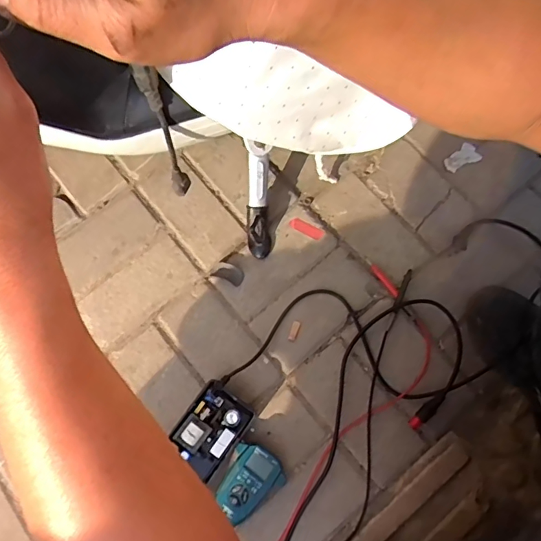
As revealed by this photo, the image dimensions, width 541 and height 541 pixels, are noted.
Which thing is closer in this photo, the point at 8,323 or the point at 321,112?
the point at 8,323

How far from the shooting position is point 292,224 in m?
0.737

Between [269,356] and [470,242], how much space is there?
0.342 metres

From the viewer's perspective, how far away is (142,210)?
2.511 ft

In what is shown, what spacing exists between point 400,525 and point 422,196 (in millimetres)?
475

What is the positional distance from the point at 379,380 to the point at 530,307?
228 mm

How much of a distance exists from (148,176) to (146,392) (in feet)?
1.149

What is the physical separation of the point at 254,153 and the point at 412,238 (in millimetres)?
272

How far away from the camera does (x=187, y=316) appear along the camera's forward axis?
71.5 cm

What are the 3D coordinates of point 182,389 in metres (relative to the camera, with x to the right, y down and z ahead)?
(-0.128, 0.174, 0.684)

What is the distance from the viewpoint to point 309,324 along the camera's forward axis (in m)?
0.693

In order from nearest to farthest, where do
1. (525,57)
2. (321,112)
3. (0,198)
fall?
1. (0,198)
2. (525,57)
3. (321,112)

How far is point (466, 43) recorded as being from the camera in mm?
249

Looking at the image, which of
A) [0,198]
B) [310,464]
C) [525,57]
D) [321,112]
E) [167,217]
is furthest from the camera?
[167,217]

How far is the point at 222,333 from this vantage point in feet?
2.322

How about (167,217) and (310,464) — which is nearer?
(310,464)

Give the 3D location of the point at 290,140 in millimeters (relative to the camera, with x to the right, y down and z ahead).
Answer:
(25, -157, 565)

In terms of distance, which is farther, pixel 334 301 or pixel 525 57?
pixel 334 301

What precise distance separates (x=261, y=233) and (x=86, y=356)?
0.517 meters

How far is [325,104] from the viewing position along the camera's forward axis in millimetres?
526

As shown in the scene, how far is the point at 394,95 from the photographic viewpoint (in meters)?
0.283

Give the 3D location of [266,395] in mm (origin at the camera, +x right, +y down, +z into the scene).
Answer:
(-5, 180, 675)

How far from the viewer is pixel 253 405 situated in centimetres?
67.3
